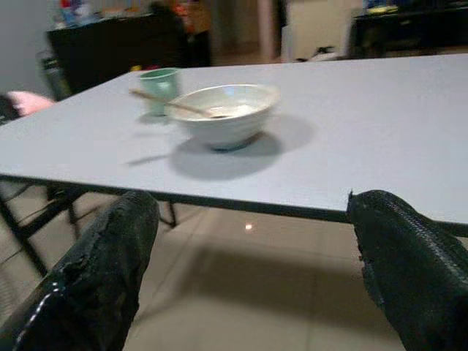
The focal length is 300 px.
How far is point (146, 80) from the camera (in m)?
0.54
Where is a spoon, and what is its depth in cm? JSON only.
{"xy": [145, 95], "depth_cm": 45.0}
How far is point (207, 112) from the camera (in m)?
0.44
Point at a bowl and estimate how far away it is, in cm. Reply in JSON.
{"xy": [246, 104], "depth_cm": 45.8}
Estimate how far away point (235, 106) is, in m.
0.46
